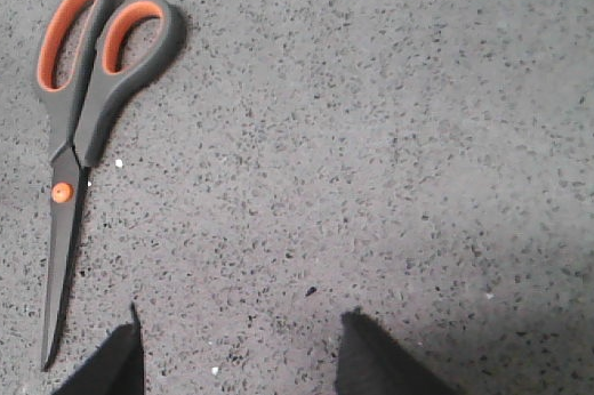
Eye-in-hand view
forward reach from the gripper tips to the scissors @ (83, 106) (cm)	17.7
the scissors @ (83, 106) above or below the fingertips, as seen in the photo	above
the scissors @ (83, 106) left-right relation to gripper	left
